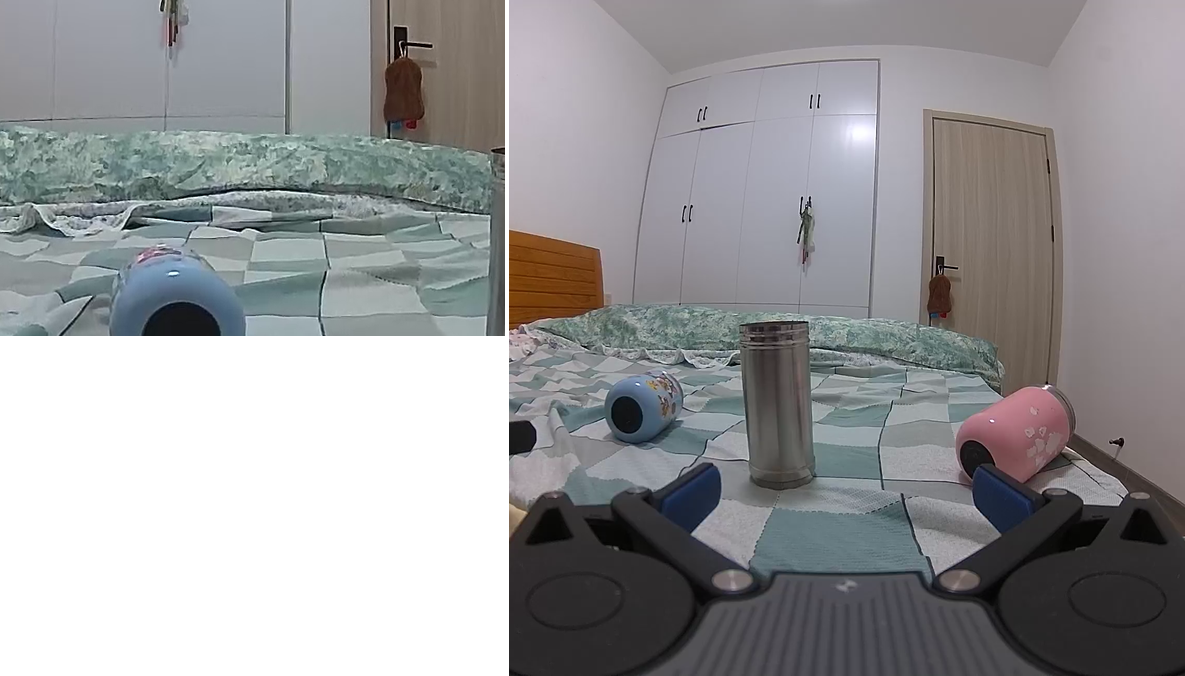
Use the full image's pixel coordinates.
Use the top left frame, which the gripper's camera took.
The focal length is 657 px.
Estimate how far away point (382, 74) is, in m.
2.31
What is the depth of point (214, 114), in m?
2.32
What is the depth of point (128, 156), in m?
1.21
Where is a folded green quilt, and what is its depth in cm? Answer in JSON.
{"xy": [62, 173], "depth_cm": 120.3}
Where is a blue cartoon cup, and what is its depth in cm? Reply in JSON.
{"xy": [178, 319], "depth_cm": 36.9}
